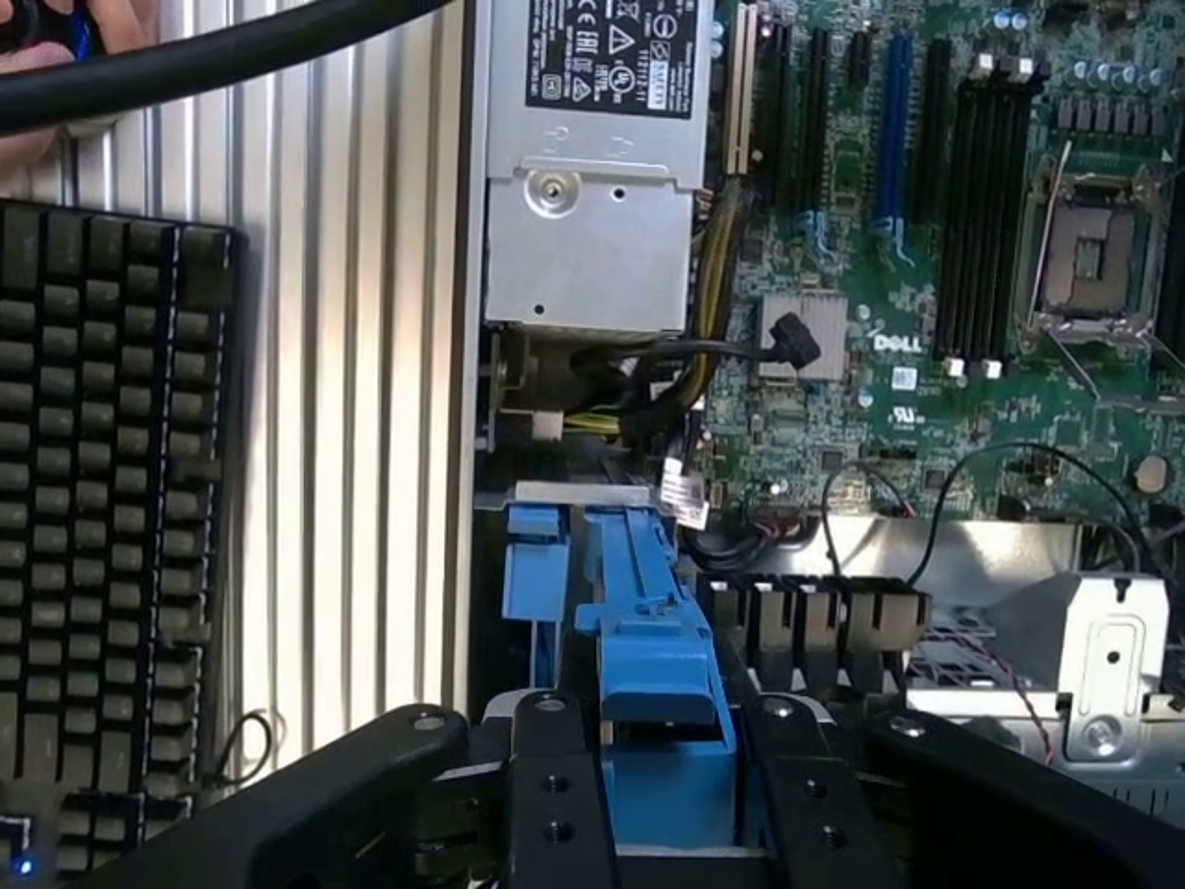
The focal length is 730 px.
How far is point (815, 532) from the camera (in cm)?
40.8
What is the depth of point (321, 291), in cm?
38.4
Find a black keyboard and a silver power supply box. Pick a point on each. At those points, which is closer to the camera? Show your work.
Black keyboard: pixel (117, 304), depth ≈ 34.3 cm
Silver power supply box: pixel (598, 82), depth ≈ 21.7 cm
Depths: 21.7 < 34.3
Closer to the camera: silver power supply box
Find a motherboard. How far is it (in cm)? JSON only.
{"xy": [969, 221], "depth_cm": 37.6}
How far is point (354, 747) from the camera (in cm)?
9.5
